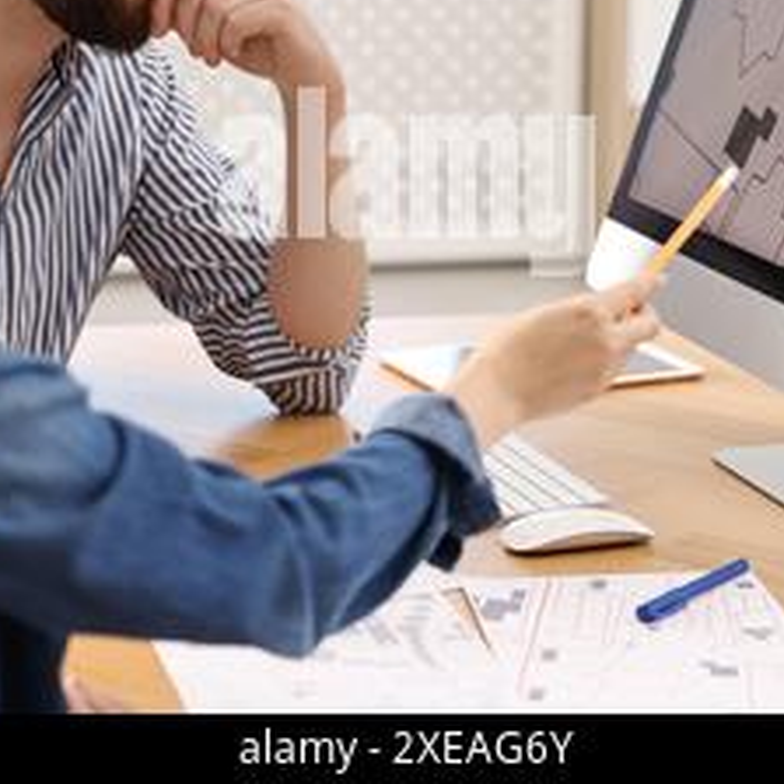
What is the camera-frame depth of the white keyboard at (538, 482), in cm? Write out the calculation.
Edge pixels: (495, 496), (606, 497)
Real size across the line of sight ~ 8.4 cm
Size in the image = sqrt((606 - 495)**2 + (497 - 496)**2) = 111 px
Focal length ~ 3410 px
Distance = focal length * real size / size in the image = 3410 * 8.4 / 111 = 258.1 cm
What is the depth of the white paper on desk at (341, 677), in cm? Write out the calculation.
Edge pixels: (154, 646), (486, 644)
Real size across the line of sight ~ 21.6 cm
Size in the image = sqrt((486 - 154)**2 + (646 - 644)**2) = 332 px
Distance = focal length * real size / size in the image = 3410 * 21.6 / 332 = 221.9 cm
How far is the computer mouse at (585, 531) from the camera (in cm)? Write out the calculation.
Edge pixels: (498, 539), (646, 525)
Real size across the line of sight ~ 10.6 cm
Size in the image = sqrt((646 - 498)**2 + (539 - 525)**2) = 149 px
Distance = focal length * real size / size in the image = 3410 * 10.6 / 149 = 242.6 cm
